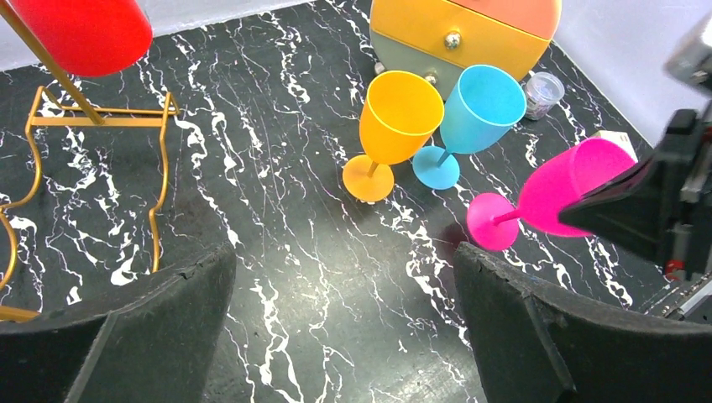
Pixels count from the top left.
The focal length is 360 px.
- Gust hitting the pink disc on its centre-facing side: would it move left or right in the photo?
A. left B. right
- B
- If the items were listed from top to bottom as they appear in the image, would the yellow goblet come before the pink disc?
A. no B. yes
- B
